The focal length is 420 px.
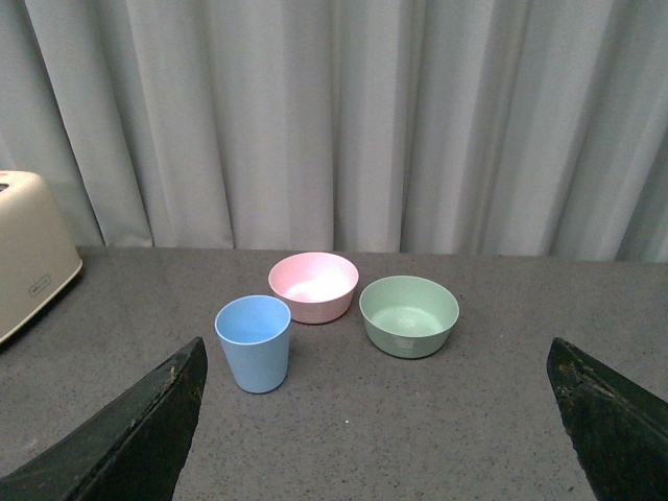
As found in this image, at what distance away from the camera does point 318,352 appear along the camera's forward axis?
49.7cm

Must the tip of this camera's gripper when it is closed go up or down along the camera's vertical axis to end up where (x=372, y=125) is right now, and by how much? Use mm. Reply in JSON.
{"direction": "up", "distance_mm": 212}

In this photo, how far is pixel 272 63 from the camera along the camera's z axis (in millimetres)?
553

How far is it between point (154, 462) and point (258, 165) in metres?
0.60

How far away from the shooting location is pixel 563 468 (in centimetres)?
37.0

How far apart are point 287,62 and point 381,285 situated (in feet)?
1.05

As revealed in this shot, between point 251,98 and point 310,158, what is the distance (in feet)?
0.39

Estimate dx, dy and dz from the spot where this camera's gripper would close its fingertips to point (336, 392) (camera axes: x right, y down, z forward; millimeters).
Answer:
(-6, 124, 344)

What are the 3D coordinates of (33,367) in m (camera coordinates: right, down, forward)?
(-0.350, 0.131, 0.479)

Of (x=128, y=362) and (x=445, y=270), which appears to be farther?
(x=445, y=270)

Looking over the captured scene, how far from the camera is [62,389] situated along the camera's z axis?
452 millimetres

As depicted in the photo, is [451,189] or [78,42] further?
[451,189]

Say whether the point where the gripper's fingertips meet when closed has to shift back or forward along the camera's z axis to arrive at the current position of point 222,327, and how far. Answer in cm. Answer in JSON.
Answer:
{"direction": "forward", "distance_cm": 32.9}

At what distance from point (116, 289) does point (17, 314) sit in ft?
0.41

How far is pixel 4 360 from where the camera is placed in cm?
48.9

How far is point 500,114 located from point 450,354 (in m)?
0.37

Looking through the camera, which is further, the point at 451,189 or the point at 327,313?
the point at 451,189

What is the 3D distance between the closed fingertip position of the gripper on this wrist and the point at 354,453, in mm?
325

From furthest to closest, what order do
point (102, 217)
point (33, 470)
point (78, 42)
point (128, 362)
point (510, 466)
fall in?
point (102, 217) → point (78, 42) → point (128, 362) → point (510, 466) → point (33, 470)

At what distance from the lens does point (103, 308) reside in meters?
0.57

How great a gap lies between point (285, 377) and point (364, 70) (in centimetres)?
41.7

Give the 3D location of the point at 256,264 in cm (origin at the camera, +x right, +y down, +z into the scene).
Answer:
(-12.6, 1.4, 67.0)

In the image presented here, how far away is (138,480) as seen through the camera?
72mm

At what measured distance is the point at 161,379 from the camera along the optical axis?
0.267 ft

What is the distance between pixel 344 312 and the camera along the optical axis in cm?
56.2

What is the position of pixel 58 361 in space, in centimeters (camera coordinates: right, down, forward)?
(-32.7, 12.6, 48.9)

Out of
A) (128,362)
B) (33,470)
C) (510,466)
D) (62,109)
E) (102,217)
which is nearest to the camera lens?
(33,470)
